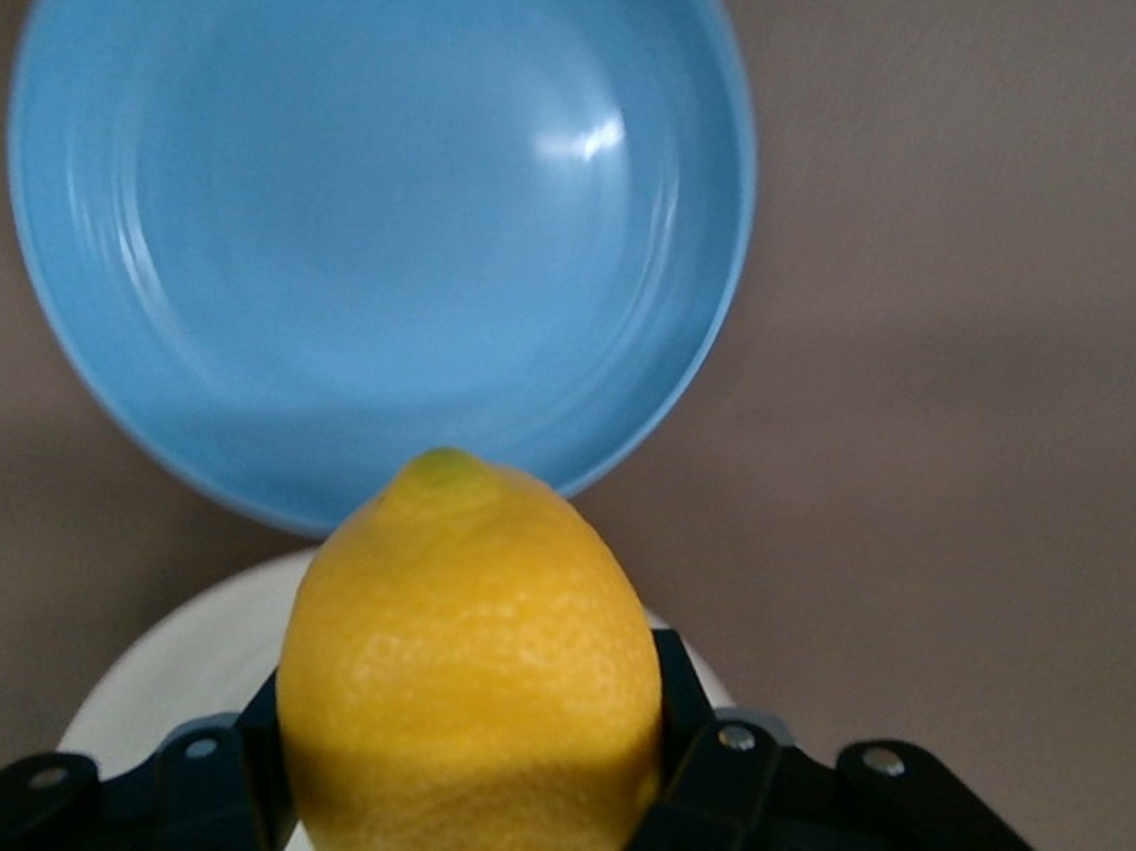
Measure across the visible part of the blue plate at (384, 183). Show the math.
Real size ≈ 20.0 cm
Edge pixels: (18, 222), (749, 222)
Apparent size = 749 - 18 = 731 px
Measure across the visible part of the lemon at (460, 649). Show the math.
Real size ≈ 6.2 cm
Edge pixels: (284, 649), (653, 649)
Apparent size = 653 - 284 = 369 px
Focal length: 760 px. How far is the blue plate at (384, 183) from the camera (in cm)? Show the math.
Depth = focal length · real size / apparent size = 760 · 20.0 / 731 = 20.8 cm
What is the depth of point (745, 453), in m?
0.246
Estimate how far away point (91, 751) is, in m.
0.218
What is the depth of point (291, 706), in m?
0.120
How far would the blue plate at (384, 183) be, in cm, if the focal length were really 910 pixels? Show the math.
Depth = focal length · real size / apparent size = 910 · 20.0 / 731 = 24.9 cm
